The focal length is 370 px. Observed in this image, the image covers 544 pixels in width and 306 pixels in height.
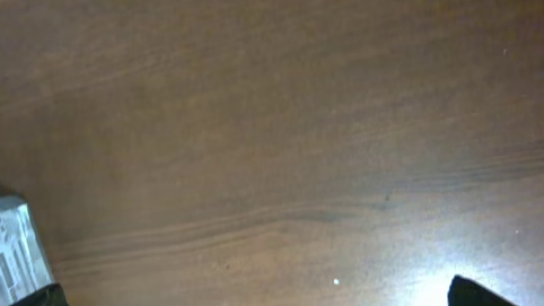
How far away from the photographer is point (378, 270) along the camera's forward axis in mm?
342

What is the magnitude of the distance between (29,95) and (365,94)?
315 mm

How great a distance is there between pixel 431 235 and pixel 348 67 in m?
0.168

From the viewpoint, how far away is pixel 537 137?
1.066ft

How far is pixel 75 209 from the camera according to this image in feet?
1.143

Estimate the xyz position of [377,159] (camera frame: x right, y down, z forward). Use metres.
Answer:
(0.092, 0.006, 0.332)

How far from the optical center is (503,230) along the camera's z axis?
13.14 inches

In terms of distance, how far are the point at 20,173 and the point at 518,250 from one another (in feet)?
1.556

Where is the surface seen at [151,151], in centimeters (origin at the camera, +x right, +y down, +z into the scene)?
(-11.4, -0.1, 33.9)

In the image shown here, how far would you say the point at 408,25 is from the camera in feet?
1.049

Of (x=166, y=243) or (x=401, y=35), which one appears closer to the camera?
(x=401, y=35)

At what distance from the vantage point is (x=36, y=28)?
0.333 meters

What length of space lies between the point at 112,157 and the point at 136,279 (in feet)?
0.409

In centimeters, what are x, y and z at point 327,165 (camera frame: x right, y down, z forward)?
(4.9, 1.2, 33.4)

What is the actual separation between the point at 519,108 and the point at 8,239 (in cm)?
45.9

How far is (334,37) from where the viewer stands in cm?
32.3

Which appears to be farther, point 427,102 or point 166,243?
point 166,243

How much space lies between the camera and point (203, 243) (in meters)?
0.346

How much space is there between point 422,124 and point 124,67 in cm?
27.1

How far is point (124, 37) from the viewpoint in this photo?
330 mm
